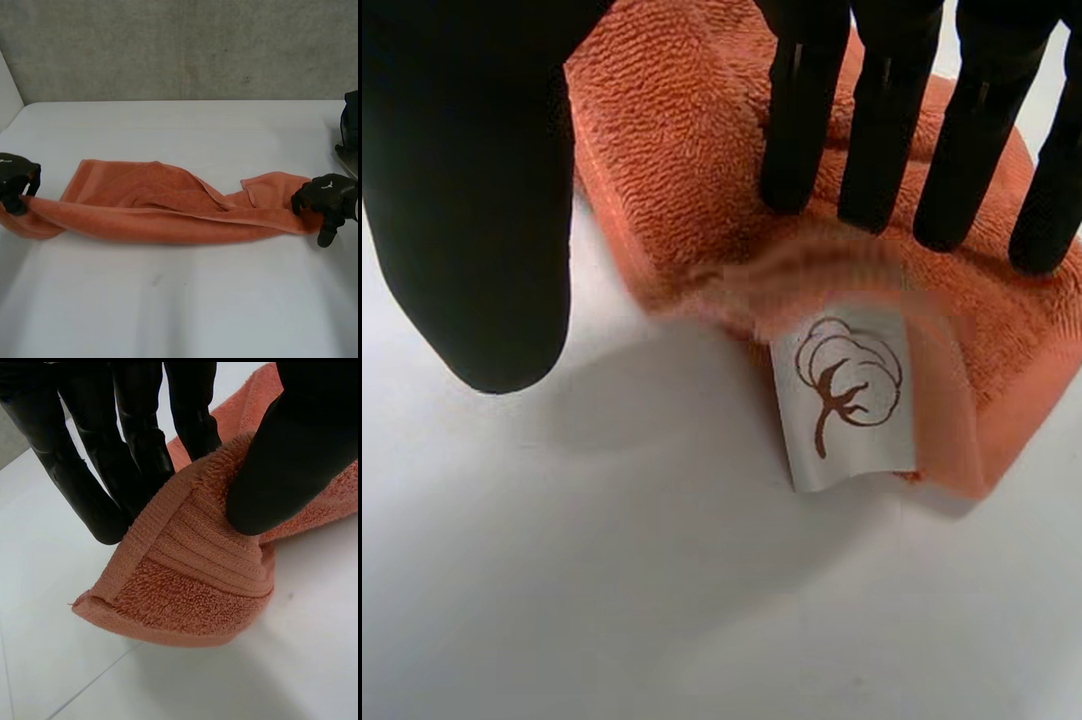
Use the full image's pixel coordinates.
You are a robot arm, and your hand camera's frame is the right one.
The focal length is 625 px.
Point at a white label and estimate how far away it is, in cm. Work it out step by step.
Position in the image: (849, 397)
Edge pixels: (779, 406), (911, 381)
Size in the image = sqrt((911 - 779)^2 + (406 - 381)^2) = 134 px
Real size ≈ 3.7 cm
Depth = focal length * real size / size in the image = 625 * 3.7 / 134 = 17.3 cm
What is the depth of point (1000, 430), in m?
0.18
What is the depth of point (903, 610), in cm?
15.9
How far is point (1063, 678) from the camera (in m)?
0.16
